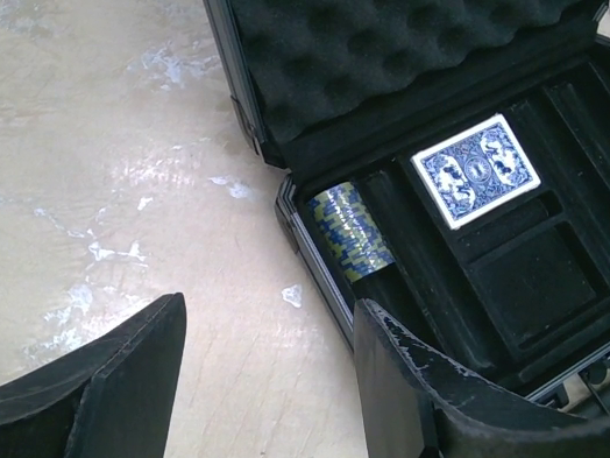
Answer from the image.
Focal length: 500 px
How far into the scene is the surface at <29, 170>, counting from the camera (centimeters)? 37.4
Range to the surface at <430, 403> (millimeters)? 74
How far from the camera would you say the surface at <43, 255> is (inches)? 14.3
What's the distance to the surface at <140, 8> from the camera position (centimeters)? 41.9
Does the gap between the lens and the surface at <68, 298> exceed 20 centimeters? yep
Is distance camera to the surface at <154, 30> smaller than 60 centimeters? yep
